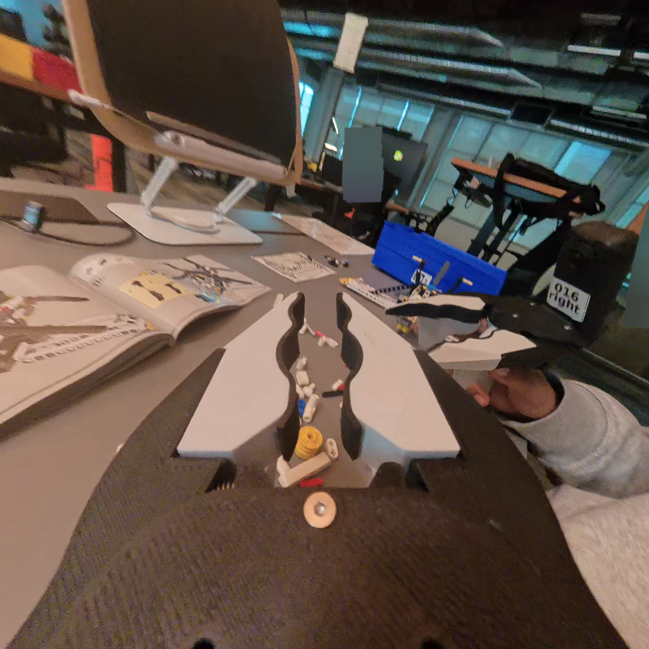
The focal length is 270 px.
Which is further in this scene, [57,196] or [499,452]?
[57,196]

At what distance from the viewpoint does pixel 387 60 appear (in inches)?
191.13

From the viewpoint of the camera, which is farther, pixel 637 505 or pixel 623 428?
pixel 623 428

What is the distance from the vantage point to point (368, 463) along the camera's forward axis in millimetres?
75

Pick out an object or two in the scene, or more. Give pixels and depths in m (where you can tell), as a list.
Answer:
- yellow hub (309, 437): 0.195 m
- white beam (304, 469): 0.179 m
- bin (439, 266)
- laptop stand (186, 224): 0.480 m

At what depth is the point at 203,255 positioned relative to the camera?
42.0cm

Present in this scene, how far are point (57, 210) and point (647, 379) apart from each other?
510.3 centimetres

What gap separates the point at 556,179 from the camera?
1374 mm

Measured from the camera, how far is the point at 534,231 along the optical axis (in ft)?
14.32

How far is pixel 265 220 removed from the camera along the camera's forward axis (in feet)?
2.40

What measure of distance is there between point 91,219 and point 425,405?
0.52 m

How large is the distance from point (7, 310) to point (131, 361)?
0.09 m

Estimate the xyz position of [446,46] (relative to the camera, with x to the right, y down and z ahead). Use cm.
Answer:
(179.9, -408.7, 400.8)

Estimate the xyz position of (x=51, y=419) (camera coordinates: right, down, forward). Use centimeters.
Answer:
(-16.0, 5.6, 16.0)

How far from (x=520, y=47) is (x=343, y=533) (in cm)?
551.0

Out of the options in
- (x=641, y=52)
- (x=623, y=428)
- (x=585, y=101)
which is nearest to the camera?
(x=623, y=428)

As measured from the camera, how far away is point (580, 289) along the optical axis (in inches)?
9.09

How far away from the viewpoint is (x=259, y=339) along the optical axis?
10.0 cm
